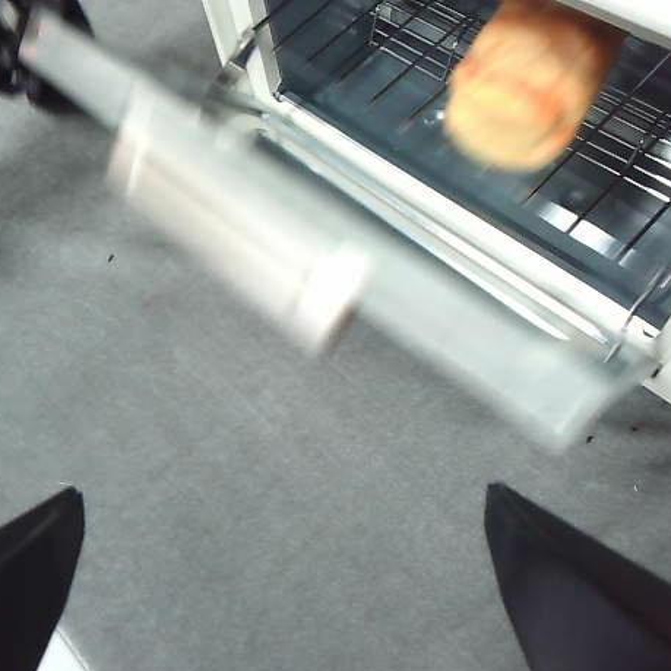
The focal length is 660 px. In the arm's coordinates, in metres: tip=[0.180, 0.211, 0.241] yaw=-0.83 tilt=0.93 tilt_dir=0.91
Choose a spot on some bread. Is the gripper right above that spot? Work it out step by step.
Bread: at (528, 79)
Going straight down, the gripper lands at: (379, 651)
Error right in the picture ≈ 0.084 m
Error up in the picture ≈ 0.197 m
Picture right, in the arm's axes = (cos(yaw), sin(yaw)) = (cos(-0.83), sin(-0.83)) = (0.675, -0.738)
Picture up, in the arm's axes = (-sin(yaw), cos(yaw)) = (0.738, 0.675)
Move = error right × picture right + error up × picture up = 0.084 × (0.675, -0.738) + 0.197 × (0.738, 0.675) = (0.202, 0.071) m
New position = tip + move = (0.180, 0.211) + (0.202, 0.071) = (0.382, 0.282) m
Length of the move = √(0.202² + 0.071²) = 0.214 m
Lined up (within 0.02 m)? 0.214 ≥ 0.02, so no
